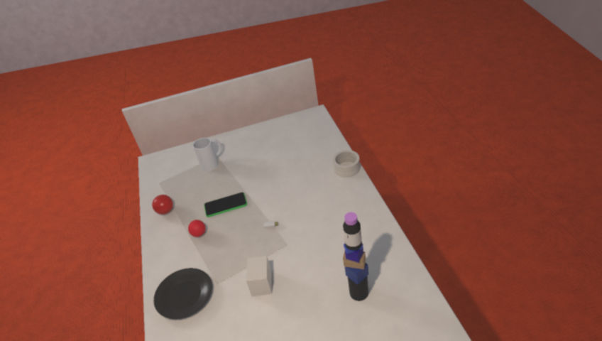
Operator: Tell me how far it is between the plate at (182, 293) and the ball at (196, 228).
Robot: about 22cm
Operator: Tell me the distance from the camera to the point at (205, 224).
Robot: about 159cm
Operator: What depth does the camera see the box at (259, 275) at?
Robot: about 131cm
Operator: I wonder if the point at (191, 129) is further away from the camera than the plate at (182, 293).
Robot: yes
Operator: What's the extra depth of the ball at (196, 228) beyond the point at (364, 268)?
Robot: about 29cm
